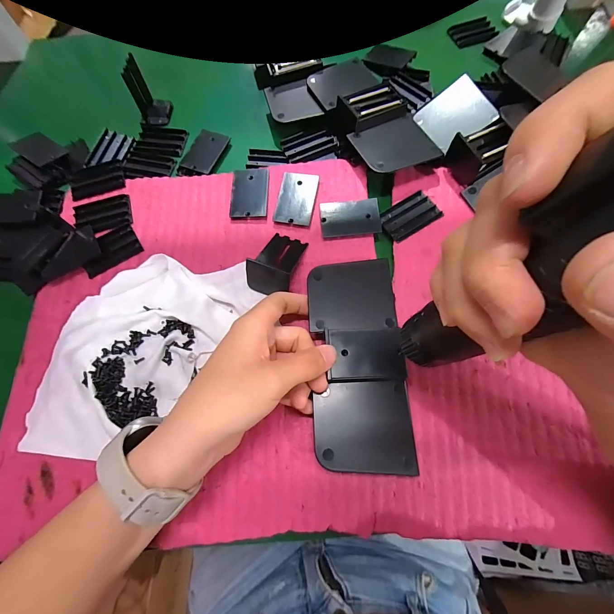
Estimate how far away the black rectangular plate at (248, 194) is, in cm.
31.8
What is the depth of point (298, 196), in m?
0.308
